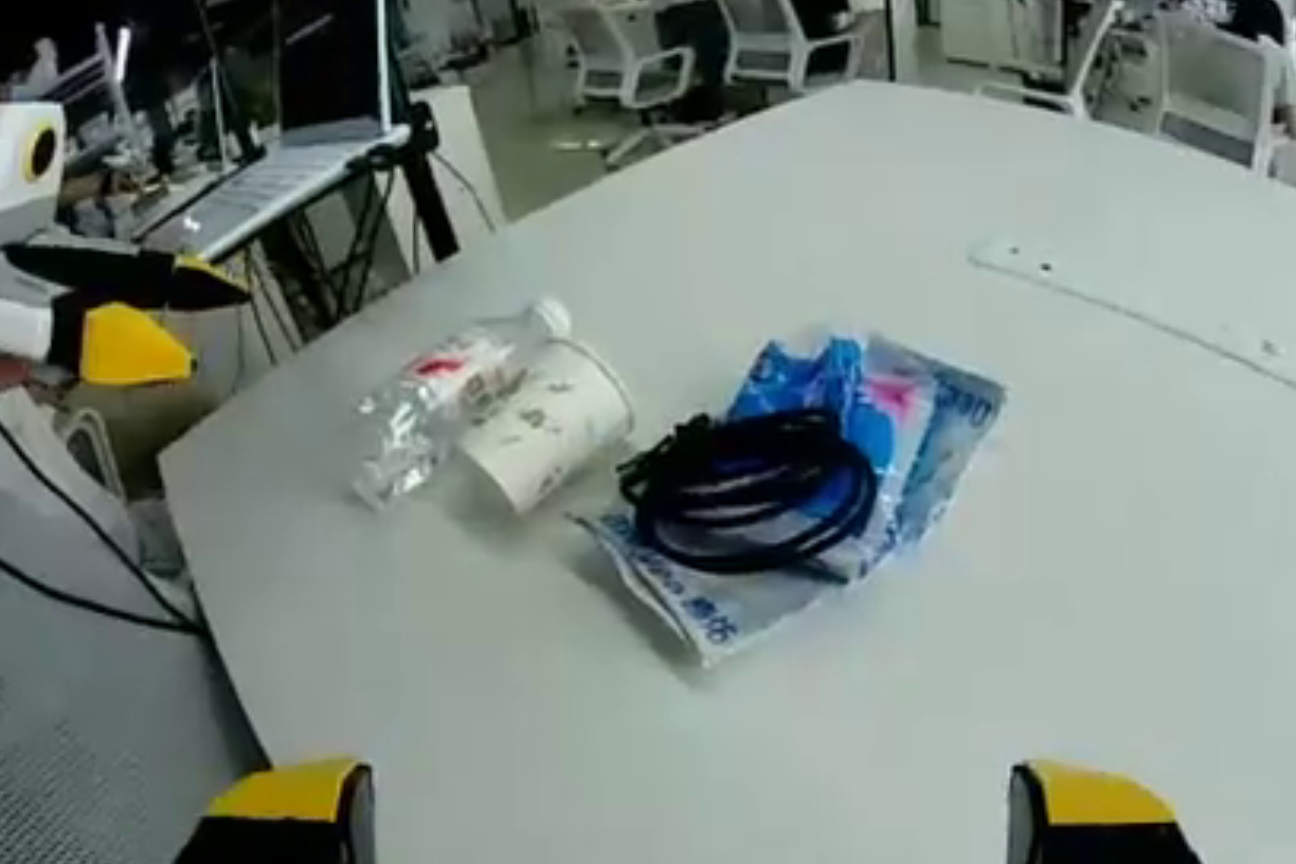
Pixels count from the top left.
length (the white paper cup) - 8.2 cm
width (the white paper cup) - 4.8 cm
